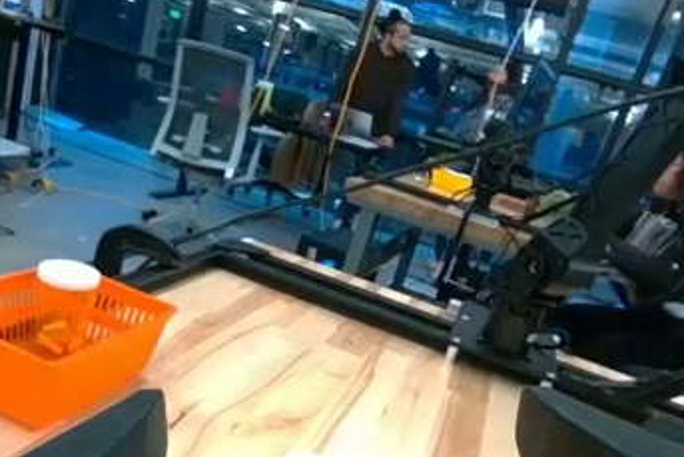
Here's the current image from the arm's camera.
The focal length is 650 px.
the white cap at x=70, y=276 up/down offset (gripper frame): Down by 8.6 cm.
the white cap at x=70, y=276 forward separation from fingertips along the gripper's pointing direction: 35.5 cm.
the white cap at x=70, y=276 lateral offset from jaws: Left by 17.2 cm.
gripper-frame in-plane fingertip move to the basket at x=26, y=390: Left by 16.9 cm and down by 12.4 cm.
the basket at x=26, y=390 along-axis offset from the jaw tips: 24.8 cm.
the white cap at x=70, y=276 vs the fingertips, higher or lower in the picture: Higher.
